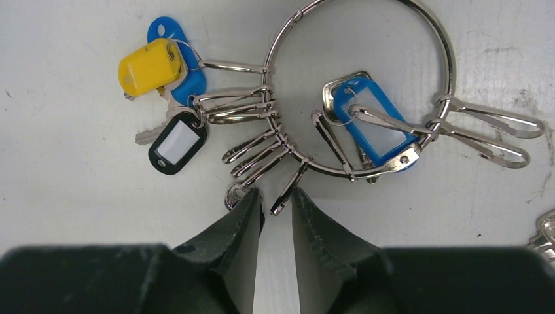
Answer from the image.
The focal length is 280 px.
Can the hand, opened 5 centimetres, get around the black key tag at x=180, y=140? Yep.
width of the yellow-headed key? About 2.2 centimetres.
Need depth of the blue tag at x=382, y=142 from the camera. About 12.7 centimetres.
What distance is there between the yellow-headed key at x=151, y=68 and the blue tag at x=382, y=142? About 12.3 centimetres.
